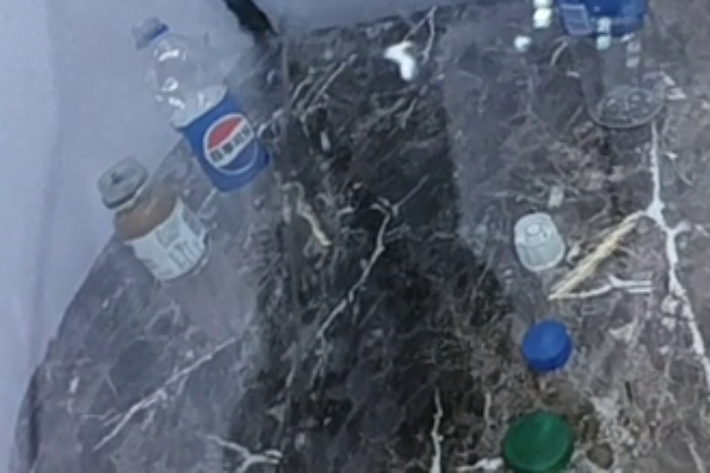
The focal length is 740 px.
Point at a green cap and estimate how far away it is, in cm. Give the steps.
Pixel: (540, 441)
Edge pixels: (503, 446), (572, 446)
Size in the image = 572 − 503 = 69 px
True size ≈ 3.4 cm
Depth = focal length × true size / size in the image = 740 × 3.4 / 69 = 36.5 cm
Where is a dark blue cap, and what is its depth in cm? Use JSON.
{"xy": [544, 344], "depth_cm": 37.7}
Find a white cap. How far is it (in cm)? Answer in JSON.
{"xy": [540, 247], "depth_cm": 41.1}
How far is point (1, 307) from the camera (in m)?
0.479
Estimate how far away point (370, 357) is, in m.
0.400
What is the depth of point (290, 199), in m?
0.469
